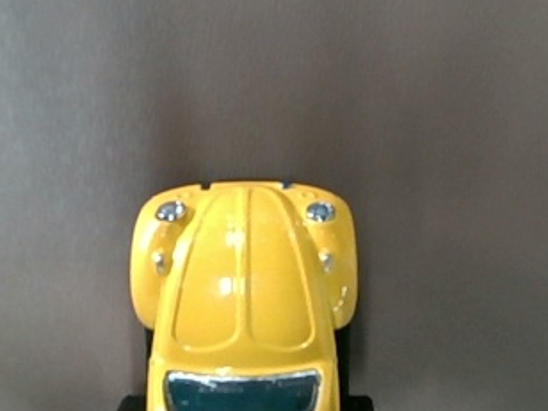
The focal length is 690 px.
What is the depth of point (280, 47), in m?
0.15
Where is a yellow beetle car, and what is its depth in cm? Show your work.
Position in the image: (241, 265)
Edges: (148, 386), (338, 386)
Span in the image = 338 - 148 = 190 px
Real span ≈ 3.6 cm
Depth = focal length × real span / span in the image = 690 × 3.6 / 190 = 13.1 cm
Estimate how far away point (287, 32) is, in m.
0.15
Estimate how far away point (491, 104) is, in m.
0.16
